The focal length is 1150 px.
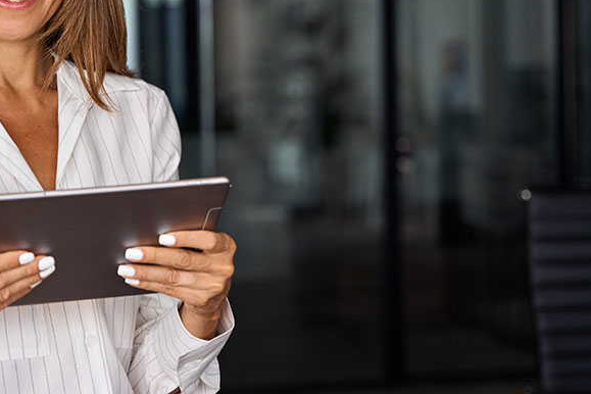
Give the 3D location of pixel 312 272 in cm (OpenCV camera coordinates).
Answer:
(8, 36, 567)

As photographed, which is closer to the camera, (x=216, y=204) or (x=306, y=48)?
(x=216, y=204)

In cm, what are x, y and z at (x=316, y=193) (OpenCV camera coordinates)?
(10, -2, 566)

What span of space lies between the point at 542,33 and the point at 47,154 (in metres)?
4.75

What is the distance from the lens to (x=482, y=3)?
5.80 metres

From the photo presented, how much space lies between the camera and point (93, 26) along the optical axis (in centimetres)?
147

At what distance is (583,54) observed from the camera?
19.3 ft

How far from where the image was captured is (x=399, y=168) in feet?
19.0

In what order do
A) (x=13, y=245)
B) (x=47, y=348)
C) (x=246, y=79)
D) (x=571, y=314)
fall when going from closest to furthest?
(x=13, y=245)
(x=47, y=348)
(x=571, y=314)
(x=246, y=79)

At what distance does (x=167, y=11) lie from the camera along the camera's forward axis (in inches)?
212

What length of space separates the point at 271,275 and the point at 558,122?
1633 millimetres

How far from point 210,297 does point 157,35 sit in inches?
167

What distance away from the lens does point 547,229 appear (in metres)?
3.15

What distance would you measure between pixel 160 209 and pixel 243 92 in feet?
14.4

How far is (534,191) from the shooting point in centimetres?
317

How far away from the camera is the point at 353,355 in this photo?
227 inches

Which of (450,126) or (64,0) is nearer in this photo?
(64,0)

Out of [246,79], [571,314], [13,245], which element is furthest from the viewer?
[246,79]

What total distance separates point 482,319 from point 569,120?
3.55 ft

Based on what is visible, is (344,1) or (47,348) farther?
(344,1)

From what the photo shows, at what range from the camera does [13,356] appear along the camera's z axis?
1319 mm

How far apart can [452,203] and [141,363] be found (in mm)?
4519

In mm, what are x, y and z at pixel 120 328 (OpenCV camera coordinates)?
(-216, 162, 1429)
